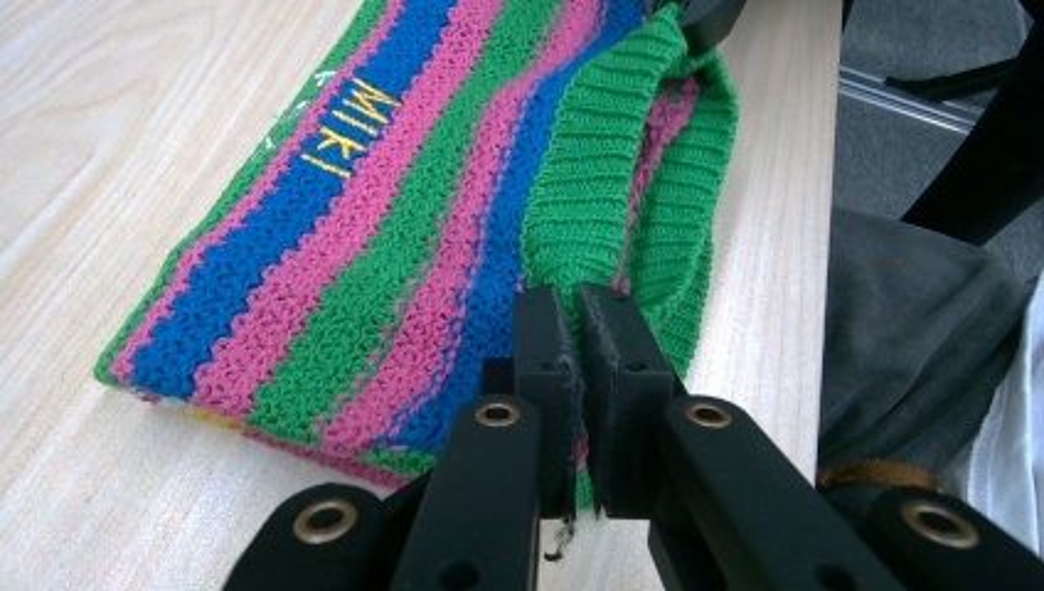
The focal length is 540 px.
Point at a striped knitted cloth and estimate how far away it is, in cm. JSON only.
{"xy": [407, 247], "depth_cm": 12.2}
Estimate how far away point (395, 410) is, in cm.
9.9
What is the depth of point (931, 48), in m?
1.177
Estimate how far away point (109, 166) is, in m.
0.162
